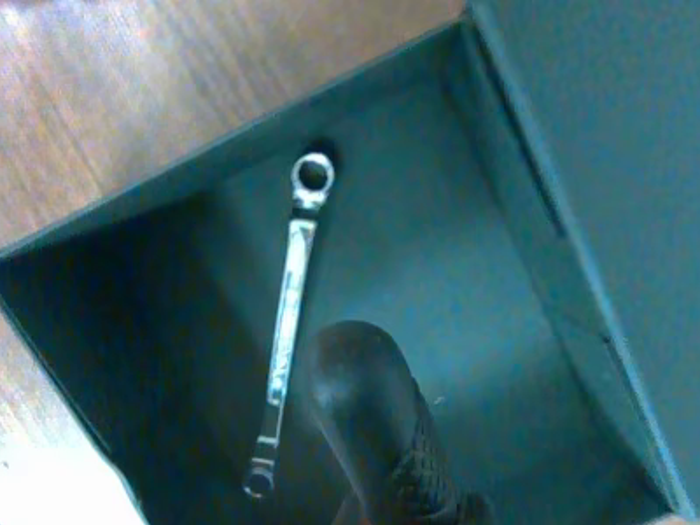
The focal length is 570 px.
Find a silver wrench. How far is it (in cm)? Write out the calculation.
Pixel: (312, 172)
Endpoints: (263, 497), (316, 153)
Size in the image = sqrt((316 - 263)^2 + (497 - 153)^2) = 348 px
Actual size ≈ 17.1 cm
Distance = focal length * actual size / size in the image = 570 * 17.1 / 348 = 28.0 cm
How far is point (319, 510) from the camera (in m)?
0.29
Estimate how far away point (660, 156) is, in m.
0.21
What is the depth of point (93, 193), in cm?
26.1
